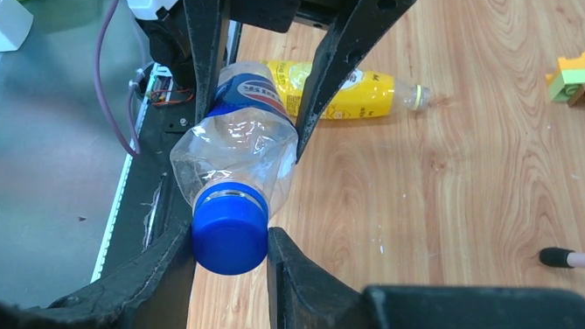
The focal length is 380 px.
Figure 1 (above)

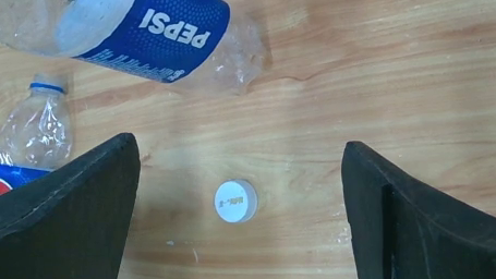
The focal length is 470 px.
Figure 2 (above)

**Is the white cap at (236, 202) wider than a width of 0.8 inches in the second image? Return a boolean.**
True

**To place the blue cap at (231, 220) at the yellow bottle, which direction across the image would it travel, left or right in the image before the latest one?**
Right.

